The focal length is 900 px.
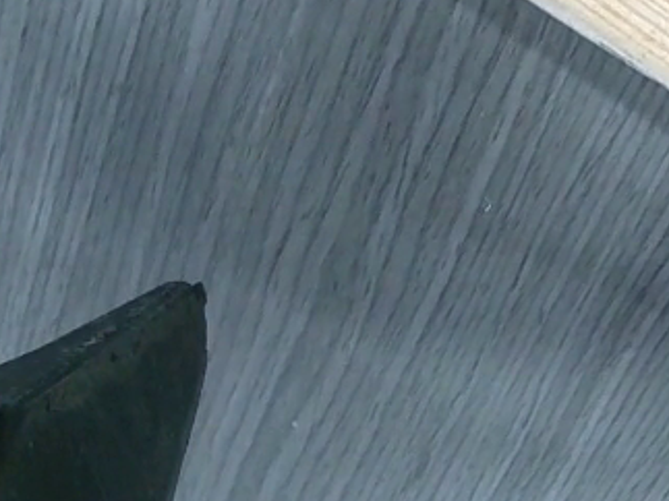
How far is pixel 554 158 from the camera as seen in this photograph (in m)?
0.140

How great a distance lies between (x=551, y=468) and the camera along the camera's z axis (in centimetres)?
16.5

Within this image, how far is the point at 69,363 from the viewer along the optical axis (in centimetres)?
11.3

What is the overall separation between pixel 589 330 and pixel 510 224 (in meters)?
0.024

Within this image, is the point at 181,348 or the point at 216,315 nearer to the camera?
the point at 181,348

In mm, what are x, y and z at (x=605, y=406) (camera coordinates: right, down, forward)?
(49, 28, 157)

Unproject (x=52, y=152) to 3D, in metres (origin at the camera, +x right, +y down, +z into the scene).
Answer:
(-0.047, -0.017, 0.161)

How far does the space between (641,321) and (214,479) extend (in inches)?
3.51

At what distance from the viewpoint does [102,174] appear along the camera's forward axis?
16.1 cm

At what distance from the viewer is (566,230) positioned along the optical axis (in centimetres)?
14.5

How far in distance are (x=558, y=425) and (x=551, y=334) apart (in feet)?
0.063

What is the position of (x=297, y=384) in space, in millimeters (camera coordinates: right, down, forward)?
(-6, 24, 170)

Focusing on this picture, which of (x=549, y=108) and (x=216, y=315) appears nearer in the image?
(x=549, y=108)

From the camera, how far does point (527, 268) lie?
5.89 inches

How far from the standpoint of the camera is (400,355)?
16.3cm

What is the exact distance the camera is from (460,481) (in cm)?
17.1

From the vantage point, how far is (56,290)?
0.173 meters

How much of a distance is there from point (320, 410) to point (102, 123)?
64mm

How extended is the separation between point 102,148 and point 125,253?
0.020 meters

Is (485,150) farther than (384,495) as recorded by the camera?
No

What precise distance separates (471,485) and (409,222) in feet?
0.180
